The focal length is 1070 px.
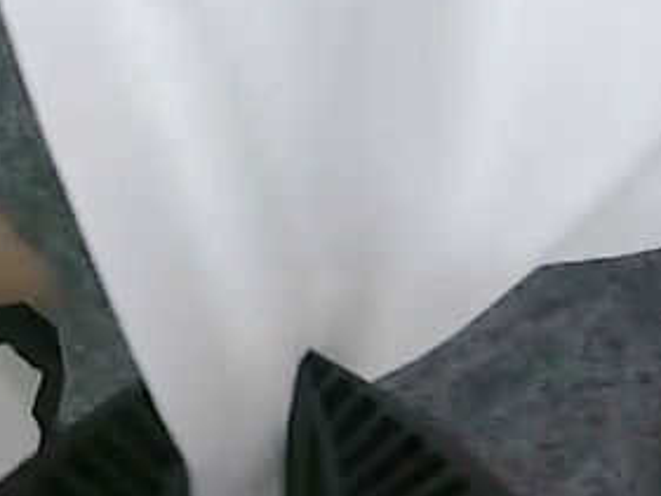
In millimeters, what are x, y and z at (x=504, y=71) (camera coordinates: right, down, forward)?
(26, -26, 156)

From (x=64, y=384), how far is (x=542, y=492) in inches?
3.79

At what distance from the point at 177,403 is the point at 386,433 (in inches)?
0.98

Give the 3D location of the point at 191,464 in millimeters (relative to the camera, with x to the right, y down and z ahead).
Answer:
(-15, 23, 117)

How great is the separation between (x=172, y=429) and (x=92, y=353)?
0.283 ft

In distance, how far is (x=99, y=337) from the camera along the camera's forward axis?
198mm

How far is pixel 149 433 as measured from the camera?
0.113 m

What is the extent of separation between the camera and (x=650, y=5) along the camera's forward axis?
0.154 metres

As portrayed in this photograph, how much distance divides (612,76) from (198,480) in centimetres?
8.6

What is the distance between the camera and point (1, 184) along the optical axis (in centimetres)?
18.3

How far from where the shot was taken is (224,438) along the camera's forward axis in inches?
4.86

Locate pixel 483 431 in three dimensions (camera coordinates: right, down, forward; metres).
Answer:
(0.030, 0.036, 0.210)

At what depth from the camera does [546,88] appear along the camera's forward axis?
6.22 inches

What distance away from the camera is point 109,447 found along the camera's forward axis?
0.109 m

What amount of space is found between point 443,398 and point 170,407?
0.095 m

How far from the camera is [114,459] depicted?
0.354 ft

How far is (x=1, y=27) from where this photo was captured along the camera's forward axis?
169mm
